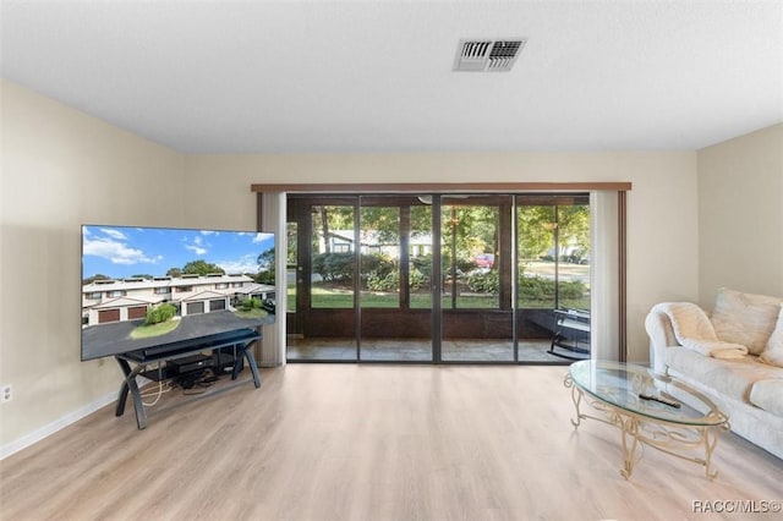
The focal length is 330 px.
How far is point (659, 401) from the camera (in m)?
2.131
